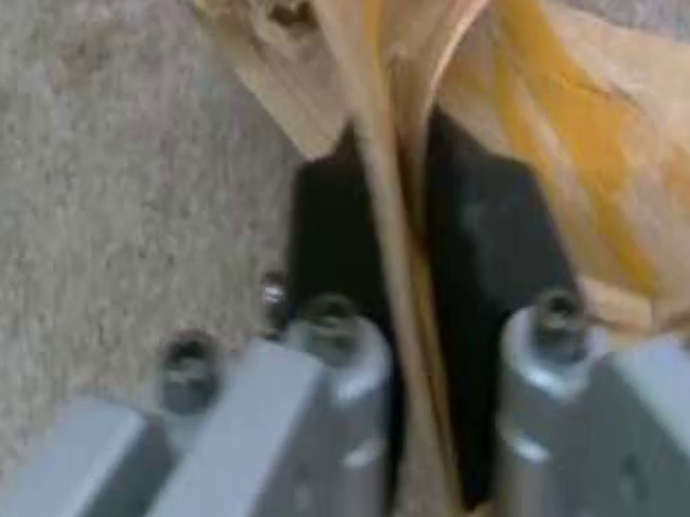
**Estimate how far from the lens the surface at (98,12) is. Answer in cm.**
Depth: 16.9 centimetres.

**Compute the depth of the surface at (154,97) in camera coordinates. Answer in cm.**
Roughly 16.5 centimetres from the viewpoint.

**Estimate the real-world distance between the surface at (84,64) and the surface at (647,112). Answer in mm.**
Around 127 millimetres.

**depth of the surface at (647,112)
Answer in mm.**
The surface at (647,112) sits about 150 millimetres away.

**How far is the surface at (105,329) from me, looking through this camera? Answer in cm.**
15.5 centimetres, roughly.

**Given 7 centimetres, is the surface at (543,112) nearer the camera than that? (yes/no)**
no

